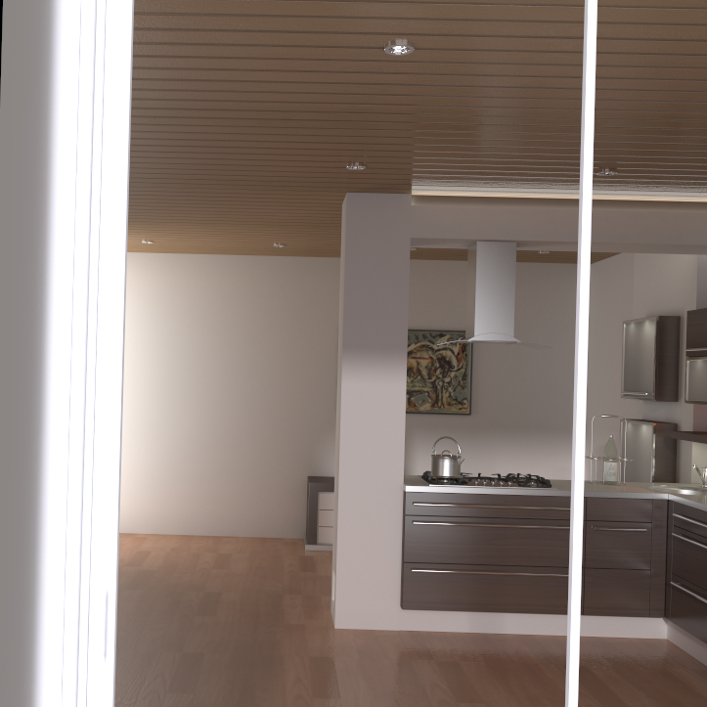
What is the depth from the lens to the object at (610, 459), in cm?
564.8
